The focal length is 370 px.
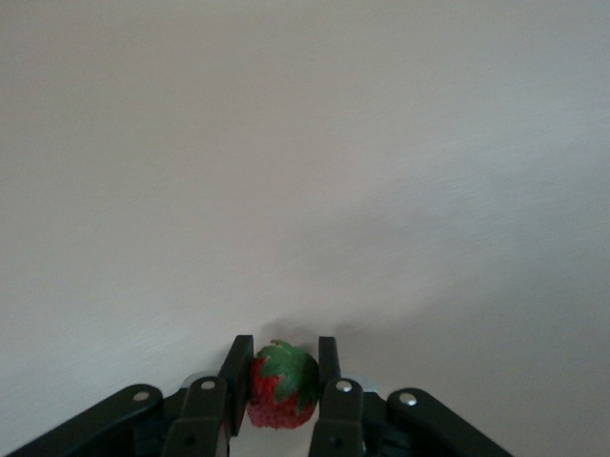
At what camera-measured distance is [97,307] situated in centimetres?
18.0

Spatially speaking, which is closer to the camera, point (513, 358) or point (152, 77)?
point (513, 358)

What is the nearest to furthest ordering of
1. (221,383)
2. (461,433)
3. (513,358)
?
(461,433) → (221,383) → (513,358)

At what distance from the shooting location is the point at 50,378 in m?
0.174

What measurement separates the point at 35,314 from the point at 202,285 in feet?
0.271

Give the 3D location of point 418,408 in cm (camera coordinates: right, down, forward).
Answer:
(3.2, 5.1, 10.5)

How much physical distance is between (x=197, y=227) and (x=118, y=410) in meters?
0.099

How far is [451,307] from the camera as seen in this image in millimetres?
179

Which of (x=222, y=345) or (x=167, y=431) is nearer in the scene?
(x=167, y=431)

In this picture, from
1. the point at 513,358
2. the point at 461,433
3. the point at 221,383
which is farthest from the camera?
the point at 513,358

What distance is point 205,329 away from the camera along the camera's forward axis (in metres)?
0.178

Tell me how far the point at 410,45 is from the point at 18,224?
229 millimetres

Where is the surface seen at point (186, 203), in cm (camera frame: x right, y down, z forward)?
(-6.2, -1.5, 18.9)

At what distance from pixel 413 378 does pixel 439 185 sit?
0.097m

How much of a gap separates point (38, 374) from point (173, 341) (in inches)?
2.58

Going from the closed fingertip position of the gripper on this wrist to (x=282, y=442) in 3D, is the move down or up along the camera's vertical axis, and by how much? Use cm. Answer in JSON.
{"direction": "down", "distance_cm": 3.4}

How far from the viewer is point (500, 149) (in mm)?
194

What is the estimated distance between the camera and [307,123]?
0.197m

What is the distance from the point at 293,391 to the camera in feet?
0.438

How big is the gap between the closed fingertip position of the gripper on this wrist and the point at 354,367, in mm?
34

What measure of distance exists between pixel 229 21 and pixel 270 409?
201 mm

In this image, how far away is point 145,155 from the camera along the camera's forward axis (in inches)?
7.61

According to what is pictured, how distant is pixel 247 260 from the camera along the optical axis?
0.602 ft

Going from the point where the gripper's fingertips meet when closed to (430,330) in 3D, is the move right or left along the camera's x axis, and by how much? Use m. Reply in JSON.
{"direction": "right", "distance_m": 0.069}

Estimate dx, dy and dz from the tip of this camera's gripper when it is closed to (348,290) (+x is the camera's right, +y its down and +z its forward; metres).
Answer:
(0.030, -0.034, 0.017)

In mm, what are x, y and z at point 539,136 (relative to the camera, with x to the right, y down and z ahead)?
(124, -51, 196)
